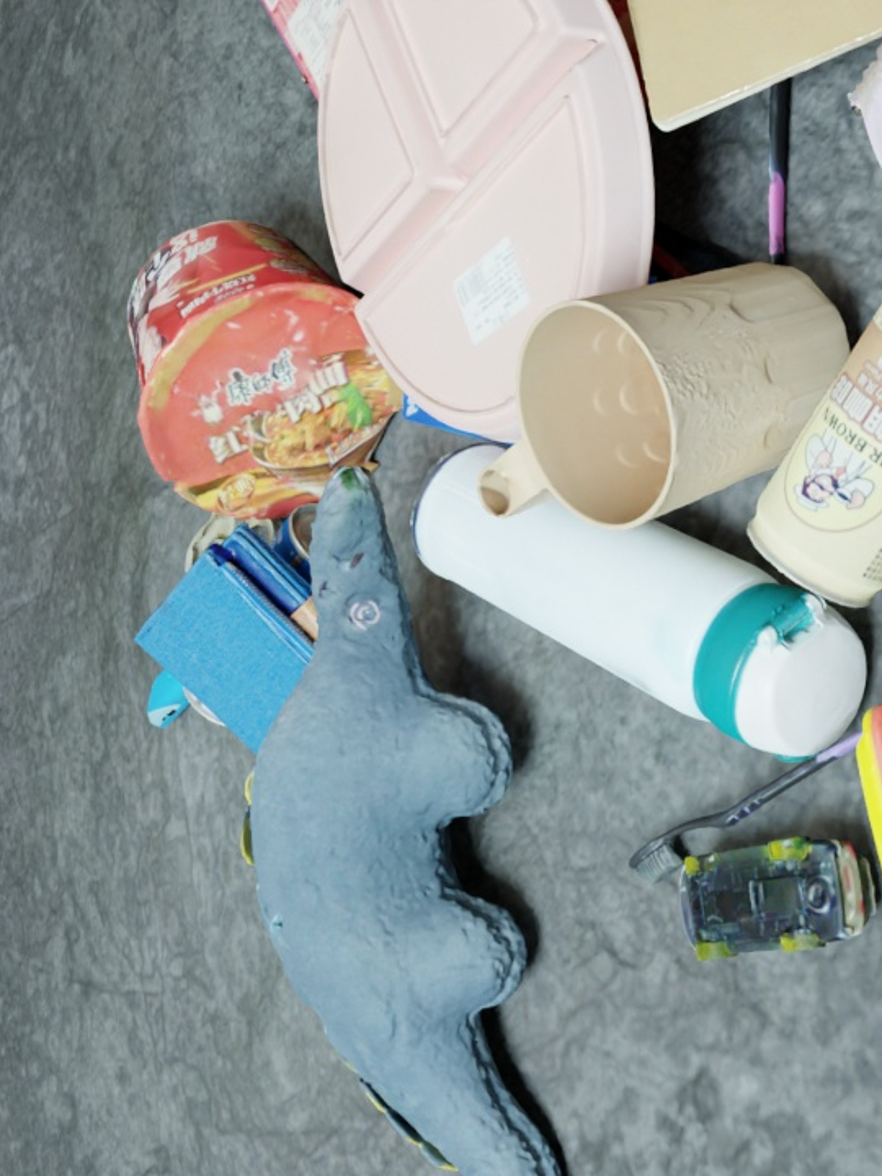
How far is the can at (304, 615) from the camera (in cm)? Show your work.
Opposite edges: (225, 515), (222, 724)
True span across the view ≈ 11.4 cm
Span in pixels = sqrt((225 - 222)^2 + (724 - 515)^2) = 209 px
Focal length ≈ 1500 px
Depth = focal length * true span / span in pixels = 1500 * 11.4 / 209 = 81.8 cm
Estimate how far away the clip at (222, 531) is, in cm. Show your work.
Opposite edges: (185, 555), (277, 524)
True span across the view ≈ 5.6 cm
Span in pixels = sqrt((277 - 185)^2 + (555 - 524)^2) = 97 px
Depth = focal length * true span / span in pixels = 1500 * 5.6 / 97 = 86.6 cm
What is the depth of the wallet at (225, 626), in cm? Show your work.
Opposite edges: (260, 535), (152, 723)
True span across the view ≈ 11.2 cm
Span in pixels = sqrt((260 - 152)^2 + (723 - 535)^2) = 217 px
Depth = focal length * true span / span in pixels = 1500 * 11.2 / 217 = 77.4 cm
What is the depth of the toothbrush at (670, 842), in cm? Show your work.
Opposite edges: (640, 876), (854, 731)
True span across the view ≈ 9.9 cm
Span in pixels = sqrt((854 - 640)^2 + (876 - 731)^2) = 258 px
Depth = focal length * true span / span in pixels = 1500 * 9.9 / 258 = 57.6 cm
